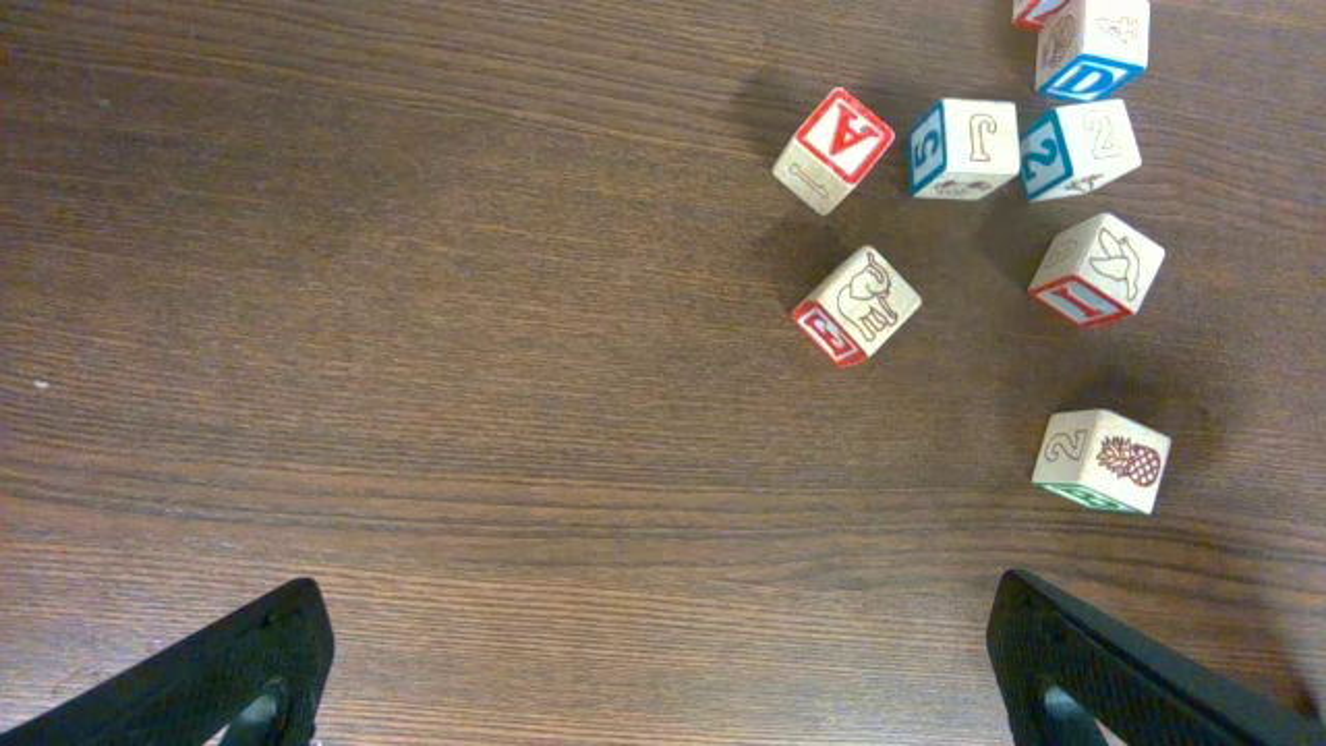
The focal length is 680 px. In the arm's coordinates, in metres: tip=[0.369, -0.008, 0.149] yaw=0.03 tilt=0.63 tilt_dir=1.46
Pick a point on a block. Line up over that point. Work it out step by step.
Block: at (840, 144)
Going straight down, the gripper lands at: (617, 536)
Gap right in the picture ≈ 0.078 m
Gap up in the picture ≈ 0.147 m
Picture right, in the arm's axes = (cos(yaw), sin(yaw)) = (cos(0.03), sin(0.03)) = (1.000, 0.030)
Picture up, in the arm's axes = (-sin(yaw), cos(yaw)) = (-0.030, 1.000)
Move = gap right × picture right + gap up × picture up = 0.078 × (1.000, 0.030) + 0.147 × (-0.030, 1.000) = (0.074, 0.149) m
New position = tip + move = (0.369, -0.008) + (0.074, 0.149) = (0.443, 0.141) m
Distance to move = √(0.074² + 0.149²) = 0.166 m
Lined up before moving (within 0.02 m)? 0.166 ≥ 0.02, so no
